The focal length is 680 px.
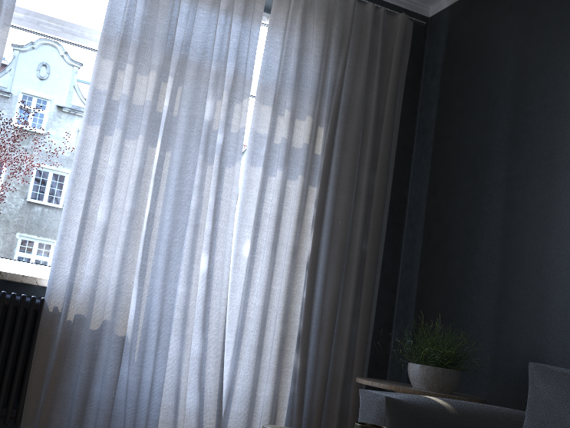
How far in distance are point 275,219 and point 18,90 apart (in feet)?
5.11

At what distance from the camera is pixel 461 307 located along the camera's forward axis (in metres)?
3.68

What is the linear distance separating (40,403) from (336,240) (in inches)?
69.5

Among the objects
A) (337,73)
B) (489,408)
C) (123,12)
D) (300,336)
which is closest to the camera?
(489,408)

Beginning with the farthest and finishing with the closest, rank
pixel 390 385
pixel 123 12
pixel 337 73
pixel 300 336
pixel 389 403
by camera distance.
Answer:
pixel 337 73 > pixel 300 336 > pixel 123 12 > pixel 390 385 > pixel 389 403

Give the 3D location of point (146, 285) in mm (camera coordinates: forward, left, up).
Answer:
(3340, 688, -353)

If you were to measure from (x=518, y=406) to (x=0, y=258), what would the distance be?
8.63 feet

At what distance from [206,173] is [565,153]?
1734 mm

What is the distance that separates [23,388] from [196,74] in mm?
1799

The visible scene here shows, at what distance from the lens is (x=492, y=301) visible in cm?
347

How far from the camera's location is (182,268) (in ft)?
11.3

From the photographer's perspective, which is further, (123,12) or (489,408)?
(123,12)

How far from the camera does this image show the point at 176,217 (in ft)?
11.3

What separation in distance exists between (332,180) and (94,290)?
1476mm

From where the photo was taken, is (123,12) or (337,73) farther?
(337,73)

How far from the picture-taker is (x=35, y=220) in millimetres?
3566

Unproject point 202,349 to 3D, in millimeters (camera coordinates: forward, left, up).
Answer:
(3412, 417, -679)

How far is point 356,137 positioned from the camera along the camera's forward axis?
13.0 feet

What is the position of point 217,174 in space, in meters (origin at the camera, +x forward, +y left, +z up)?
(3.61, 0.36, 0.21)

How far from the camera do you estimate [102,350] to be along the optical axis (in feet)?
10.7

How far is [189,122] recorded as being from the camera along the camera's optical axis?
11.7 ft

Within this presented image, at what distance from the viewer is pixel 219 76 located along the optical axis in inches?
143

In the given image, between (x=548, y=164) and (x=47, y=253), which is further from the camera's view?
(x=47, y=253)
